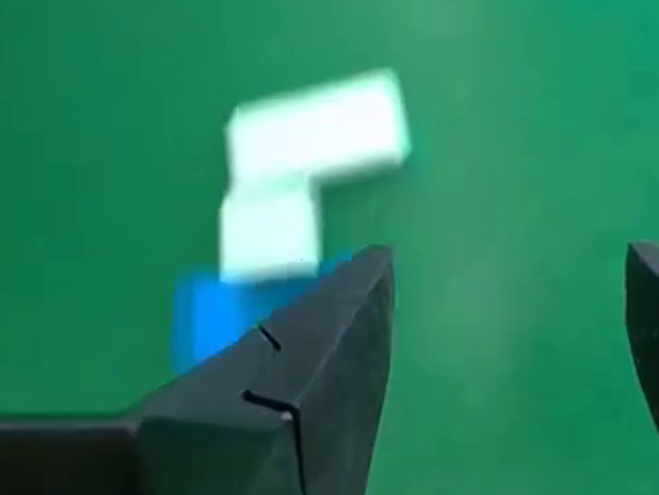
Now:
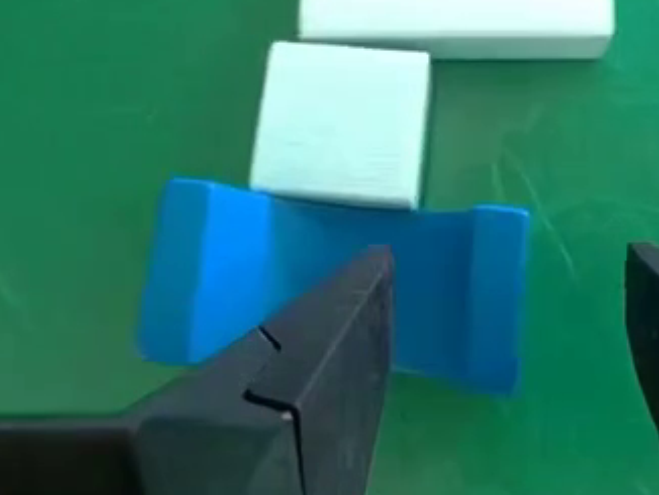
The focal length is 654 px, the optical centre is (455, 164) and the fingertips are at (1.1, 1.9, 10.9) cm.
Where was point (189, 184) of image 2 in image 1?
[184, 279]
